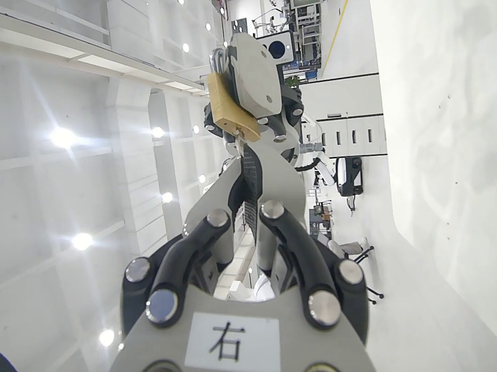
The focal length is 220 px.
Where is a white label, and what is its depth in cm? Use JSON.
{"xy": [223, 342], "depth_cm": 5.0}
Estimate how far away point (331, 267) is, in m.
0.072
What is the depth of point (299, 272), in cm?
6.8
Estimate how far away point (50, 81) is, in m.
2.772
